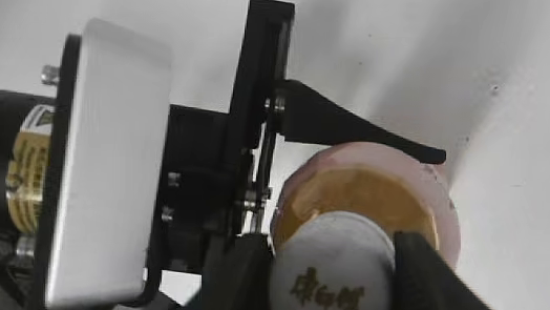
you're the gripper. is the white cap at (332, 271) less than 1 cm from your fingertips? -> no
